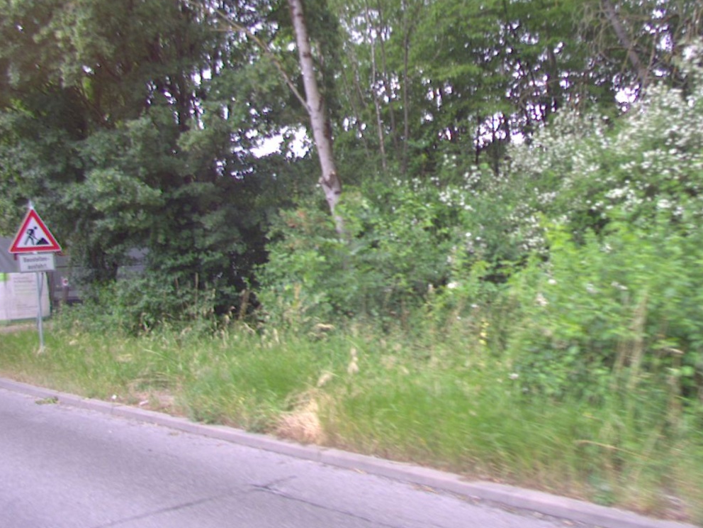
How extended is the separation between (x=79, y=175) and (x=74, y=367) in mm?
4646

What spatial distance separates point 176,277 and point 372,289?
18.8 ft

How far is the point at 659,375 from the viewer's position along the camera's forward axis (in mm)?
5107

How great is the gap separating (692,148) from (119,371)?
930 cm

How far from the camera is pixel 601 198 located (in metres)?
11.6

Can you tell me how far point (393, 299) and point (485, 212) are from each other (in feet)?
9.12

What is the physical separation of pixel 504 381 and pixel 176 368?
5.95 meters

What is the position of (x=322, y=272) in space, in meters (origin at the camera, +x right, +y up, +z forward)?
(-0.38, -0.12, 9.60)

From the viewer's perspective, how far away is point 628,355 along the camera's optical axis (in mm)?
5531

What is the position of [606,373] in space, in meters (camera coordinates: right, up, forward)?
(2.05, -0.86, 5.55)

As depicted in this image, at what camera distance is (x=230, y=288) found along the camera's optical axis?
14510 millimetres

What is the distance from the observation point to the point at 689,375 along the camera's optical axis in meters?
5.11

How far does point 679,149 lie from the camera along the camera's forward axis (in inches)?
426

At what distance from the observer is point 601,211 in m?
11.6

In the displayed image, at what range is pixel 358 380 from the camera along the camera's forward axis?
7.78 metres

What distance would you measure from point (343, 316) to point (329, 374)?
2.72 metres

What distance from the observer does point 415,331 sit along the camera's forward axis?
8.65 metres

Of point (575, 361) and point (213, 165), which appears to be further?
point (213, 165)

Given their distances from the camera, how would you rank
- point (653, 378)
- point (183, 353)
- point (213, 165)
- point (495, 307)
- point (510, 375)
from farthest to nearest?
point (213, 165)
point (183, 353)
point (495, 307)
point (510, 375)
point (653, 378)

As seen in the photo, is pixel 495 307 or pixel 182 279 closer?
pixel 495 307

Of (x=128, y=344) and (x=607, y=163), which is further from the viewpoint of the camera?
(x=128, y=344)

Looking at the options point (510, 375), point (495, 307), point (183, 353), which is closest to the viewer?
point (510, 375)

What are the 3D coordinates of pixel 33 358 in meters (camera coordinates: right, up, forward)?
(-5.29, -1.54, 12.15)
